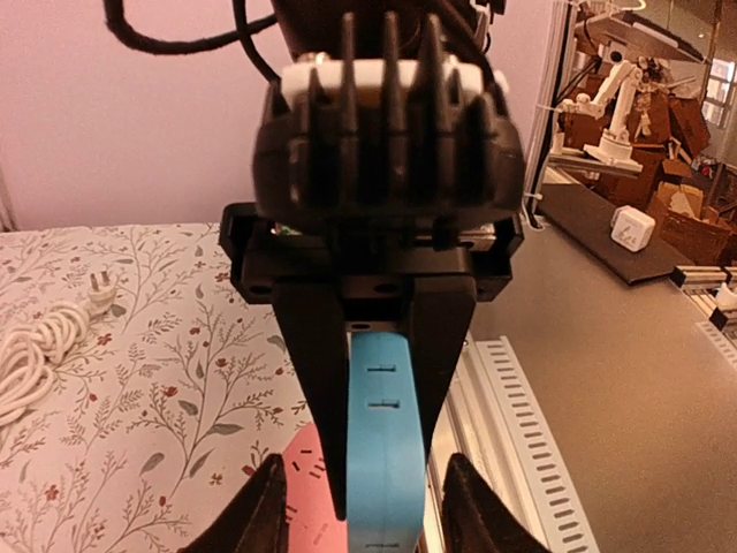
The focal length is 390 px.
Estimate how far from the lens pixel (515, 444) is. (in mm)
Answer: It's roughly 287 mm from the lens.
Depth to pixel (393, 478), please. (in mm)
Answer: Maybe 72 mm.
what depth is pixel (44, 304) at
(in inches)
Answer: Estimated at 15.0 in.
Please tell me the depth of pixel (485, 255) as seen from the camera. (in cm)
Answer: Estimated at 13.4 cm.
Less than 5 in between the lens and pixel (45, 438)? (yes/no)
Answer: no
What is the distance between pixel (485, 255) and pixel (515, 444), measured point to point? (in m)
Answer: approx 0.229 m
